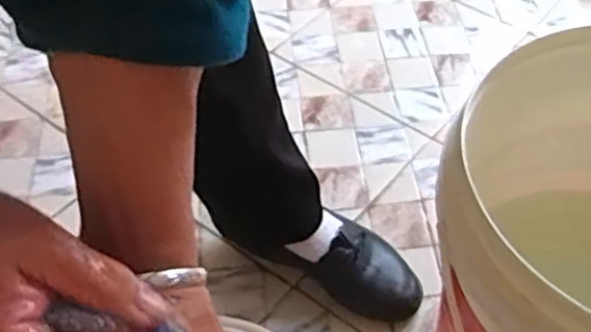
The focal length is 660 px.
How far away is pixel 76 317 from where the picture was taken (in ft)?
0.93

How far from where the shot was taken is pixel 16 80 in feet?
3.42

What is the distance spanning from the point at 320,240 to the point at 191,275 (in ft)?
1.32

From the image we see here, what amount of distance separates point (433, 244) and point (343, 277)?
0.13m

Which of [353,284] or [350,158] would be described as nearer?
[353,284]

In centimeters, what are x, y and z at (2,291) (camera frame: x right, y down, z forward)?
(-11.1, 4.9, 27.3)

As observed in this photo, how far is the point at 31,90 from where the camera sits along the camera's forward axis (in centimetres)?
103.2

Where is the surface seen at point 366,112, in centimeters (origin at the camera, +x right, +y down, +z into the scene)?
(10.6, -7.7, 95.9)

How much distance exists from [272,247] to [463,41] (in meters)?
0.52

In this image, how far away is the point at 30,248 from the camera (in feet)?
0.94

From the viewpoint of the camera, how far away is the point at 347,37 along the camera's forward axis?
107.7 centimetres

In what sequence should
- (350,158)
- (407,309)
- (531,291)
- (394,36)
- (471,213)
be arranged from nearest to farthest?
(531,291), (471,213), (407,309), (350,158), (394,36)

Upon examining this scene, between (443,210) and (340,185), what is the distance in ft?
1.47

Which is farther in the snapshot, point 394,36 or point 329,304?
point 394,36

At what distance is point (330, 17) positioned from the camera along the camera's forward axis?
1.10m

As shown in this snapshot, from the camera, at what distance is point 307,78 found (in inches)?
40.34

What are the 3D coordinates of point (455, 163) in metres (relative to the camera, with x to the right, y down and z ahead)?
(0.106, -0.001, 0.430)

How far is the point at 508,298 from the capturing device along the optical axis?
15.19 inches

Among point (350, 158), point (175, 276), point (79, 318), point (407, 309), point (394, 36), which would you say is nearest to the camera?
point (79, 318)

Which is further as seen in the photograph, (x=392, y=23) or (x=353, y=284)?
(x=392, y=23)

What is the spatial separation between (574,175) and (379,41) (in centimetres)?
50.6

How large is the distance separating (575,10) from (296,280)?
2.303 feet

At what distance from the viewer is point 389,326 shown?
73.4cm
